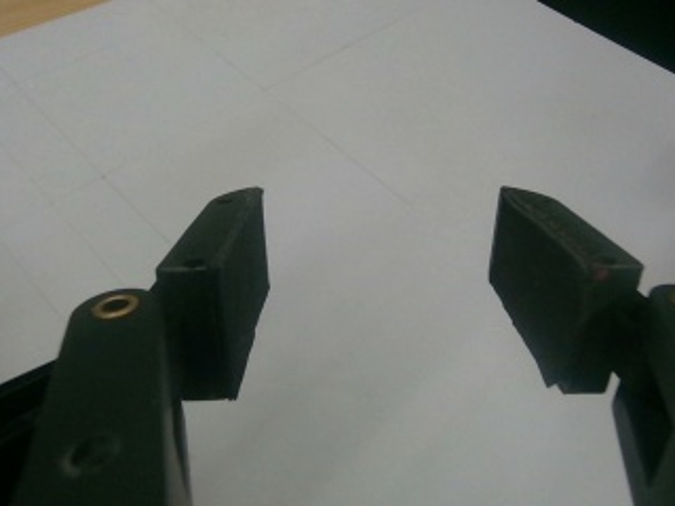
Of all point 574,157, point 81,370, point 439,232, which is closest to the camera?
point 81,370

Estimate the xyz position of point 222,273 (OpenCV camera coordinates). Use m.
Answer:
(-0.019, 0.003, 0.079)

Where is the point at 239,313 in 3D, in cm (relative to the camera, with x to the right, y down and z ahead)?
(-1.9, 1.2, 8.8)

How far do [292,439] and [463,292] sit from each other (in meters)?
0.115

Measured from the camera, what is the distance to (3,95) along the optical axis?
0.291 meters

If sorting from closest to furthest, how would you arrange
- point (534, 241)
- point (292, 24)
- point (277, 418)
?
1. point (534, 241)
2. point (277, 418)
3. point (292, 24)

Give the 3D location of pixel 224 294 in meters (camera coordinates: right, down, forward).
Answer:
(-0.019, 0.007, 0.080)

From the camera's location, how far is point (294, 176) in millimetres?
276

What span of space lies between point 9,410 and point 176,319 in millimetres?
27

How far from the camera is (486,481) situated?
0.637 feet

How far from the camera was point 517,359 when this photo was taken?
0.225 m

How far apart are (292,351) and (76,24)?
29.4cm

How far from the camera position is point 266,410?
0.203 meters

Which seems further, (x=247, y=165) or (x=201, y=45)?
(x=201, y=45)

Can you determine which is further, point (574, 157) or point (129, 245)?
point (574, 157)

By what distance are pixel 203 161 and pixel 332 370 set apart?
0.148 meters

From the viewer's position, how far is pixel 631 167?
0.305 metres

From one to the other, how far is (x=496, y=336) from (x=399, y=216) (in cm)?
8.6

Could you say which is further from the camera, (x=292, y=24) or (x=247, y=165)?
(x=292, y=24)

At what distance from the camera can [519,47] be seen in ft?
1.214

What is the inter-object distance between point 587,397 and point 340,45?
29.0cm

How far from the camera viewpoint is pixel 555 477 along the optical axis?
0.646 ft

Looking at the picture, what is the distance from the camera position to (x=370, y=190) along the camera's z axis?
0.275m
